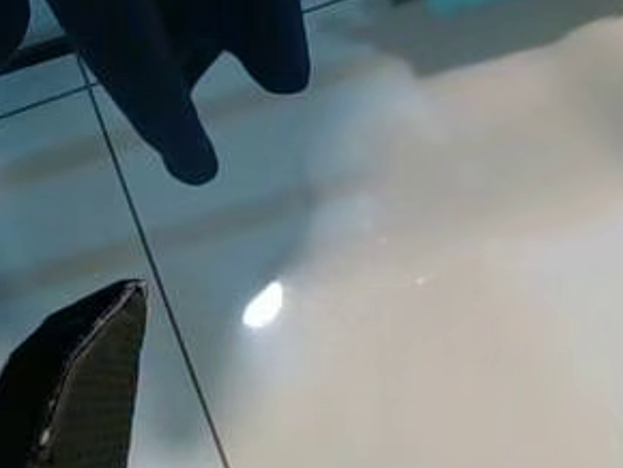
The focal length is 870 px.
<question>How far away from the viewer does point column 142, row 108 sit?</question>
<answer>Somewhere near 0.449 m.</answer>
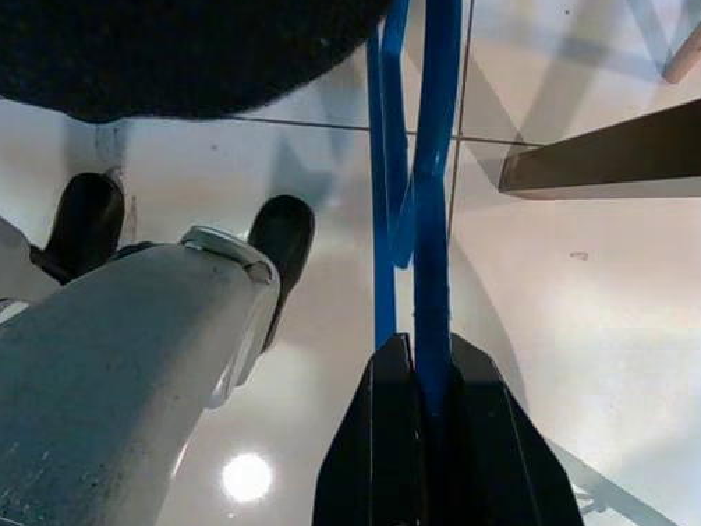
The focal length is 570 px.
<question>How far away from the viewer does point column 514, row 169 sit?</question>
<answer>Somewhere near 0.571 m.</answer>
